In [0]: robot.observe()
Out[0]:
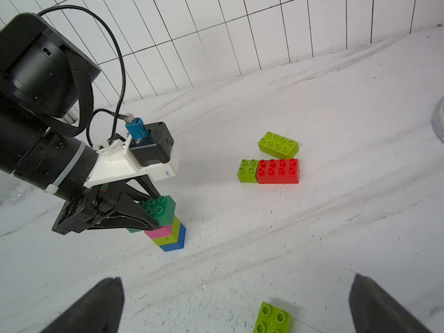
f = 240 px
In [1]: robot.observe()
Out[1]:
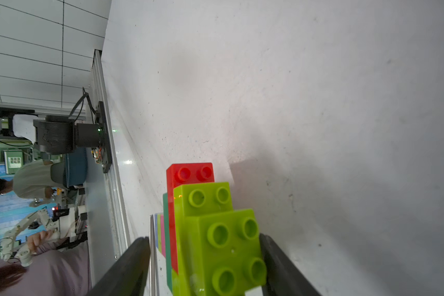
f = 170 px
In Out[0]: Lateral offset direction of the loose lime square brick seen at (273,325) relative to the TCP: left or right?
Right.

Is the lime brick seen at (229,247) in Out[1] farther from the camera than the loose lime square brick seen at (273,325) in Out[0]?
No.

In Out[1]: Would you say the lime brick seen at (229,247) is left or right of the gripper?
Right.

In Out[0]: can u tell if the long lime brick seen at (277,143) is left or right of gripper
Right.

